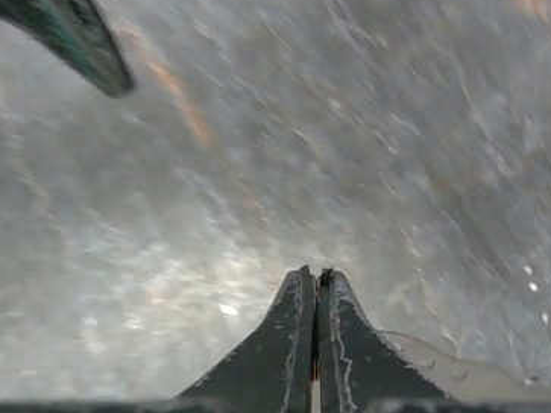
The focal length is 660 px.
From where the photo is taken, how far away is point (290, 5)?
325 mm

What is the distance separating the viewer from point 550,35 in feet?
0.97

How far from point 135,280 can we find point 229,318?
4.8 centimetres

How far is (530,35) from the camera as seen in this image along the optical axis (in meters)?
0.30

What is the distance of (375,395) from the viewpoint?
0.259 feet

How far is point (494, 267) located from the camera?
0.899ft

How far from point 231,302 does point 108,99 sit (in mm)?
121

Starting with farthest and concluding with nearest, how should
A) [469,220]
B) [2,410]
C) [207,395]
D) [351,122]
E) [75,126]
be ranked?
1. [75,126]
2. [351,122]
3. [469,220]
4. [207,395]
5. [2,410]

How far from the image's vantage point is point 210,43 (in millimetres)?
329

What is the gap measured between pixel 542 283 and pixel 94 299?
0.20 metres

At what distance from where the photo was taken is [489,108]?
0.958 ft

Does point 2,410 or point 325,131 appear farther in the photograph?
point 325,131

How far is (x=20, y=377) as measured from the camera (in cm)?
30.4

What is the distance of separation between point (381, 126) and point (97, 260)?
145 mm

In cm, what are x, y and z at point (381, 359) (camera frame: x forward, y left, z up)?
(9.2, -1.5, -2.2)

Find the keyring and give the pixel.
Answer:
(475,369)

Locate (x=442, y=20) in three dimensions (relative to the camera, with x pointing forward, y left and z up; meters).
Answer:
(0.307, -0.080, 0.088)

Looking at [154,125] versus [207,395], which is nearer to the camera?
[207,395]
